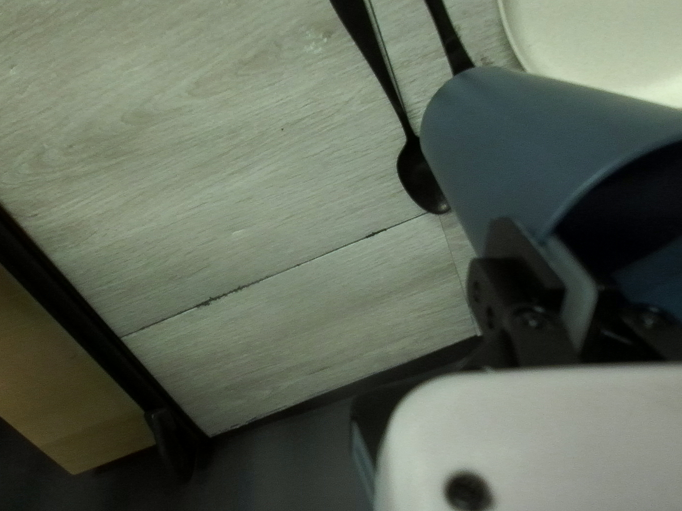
Input: Say how far point (x=232, y=472) is from point (x=651, y=355). Use centimetres. Roughly is fine.
Output: 52 centimetres
Input: is the camera less than 20 centimetres away from point (x=387, y=44)
Return a boolean.
Output: false
Input: Compare point (x=651, y=355) with point (x=134, y=148): which one is closer to the camera?
Output: point (x=651, y=355)
Input: How much distance separates the camera from point (x=402, y=34)? Use centimetres. Roughly is fine.
Output: 35 centimetres
Input: How much is the distance from point (x=387, y=44) to point (x=363, y=197)? Use centimetres. Roughly is fine.
Output: 12 centimetres
